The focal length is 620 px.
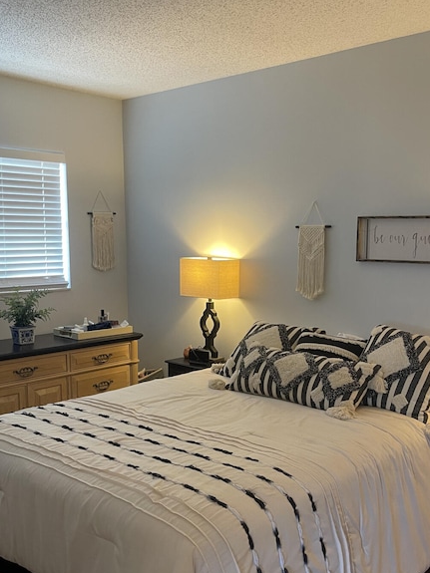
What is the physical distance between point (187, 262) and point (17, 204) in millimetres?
1281

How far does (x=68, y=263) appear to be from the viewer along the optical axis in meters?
4.78

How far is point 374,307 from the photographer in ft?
11.7

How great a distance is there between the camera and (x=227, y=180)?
4363mm

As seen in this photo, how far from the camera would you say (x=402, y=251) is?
3.42m

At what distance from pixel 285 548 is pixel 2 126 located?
350 cm

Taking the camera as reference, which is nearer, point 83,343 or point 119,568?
point 119,568

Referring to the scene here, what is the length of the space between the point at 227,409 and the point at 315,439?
1.98 ft

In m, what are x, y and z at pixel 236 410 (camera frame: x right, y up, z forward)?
(0.11, -0.59, 2.95)

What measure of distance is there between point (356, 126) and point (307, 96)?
0.41 meters

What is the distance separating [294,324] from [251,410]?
1149 millimetres

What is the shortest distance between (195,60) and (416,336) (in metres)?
2.12

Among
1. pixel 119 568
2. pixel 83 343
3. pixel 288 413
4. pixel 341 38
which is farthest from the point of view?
pixel 83 343

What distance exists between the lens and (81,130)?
4.79m

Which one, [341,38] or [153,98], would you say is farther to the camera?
[153,98]

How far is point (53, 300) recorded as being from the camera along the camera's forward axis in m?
4.67

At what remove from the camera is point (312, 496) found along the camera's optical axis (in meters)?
2.07

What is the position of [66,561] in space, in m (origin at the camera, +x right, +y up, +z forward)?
(-0.49, -0.91, 2.02)

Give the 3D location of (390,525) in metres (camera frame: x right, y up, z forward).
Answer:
(0.68, -0.93, 2.35)

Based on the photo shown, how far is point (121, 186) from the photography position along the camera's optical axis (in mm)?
5100

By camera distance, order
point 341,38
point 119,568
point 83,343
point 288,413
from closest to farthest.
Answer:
point 119,568, point 288,413, point 341,38, point 83,343

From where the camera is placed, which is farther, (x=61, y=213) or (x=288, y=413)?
(x=61, y=213)

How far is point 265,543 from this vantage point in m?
1.84
